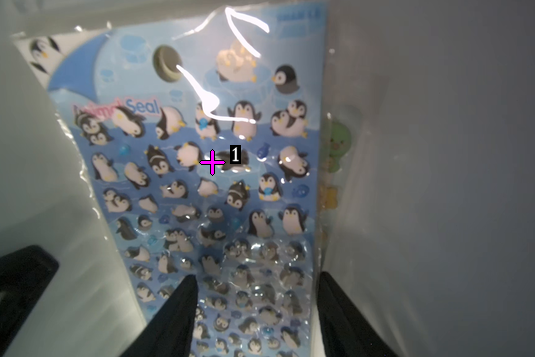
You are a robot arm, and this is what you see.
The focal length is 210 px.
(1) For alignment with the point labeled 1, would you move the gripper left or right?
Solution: left
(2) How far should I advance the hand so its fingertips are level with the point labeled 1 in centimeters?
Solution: 0.9cm
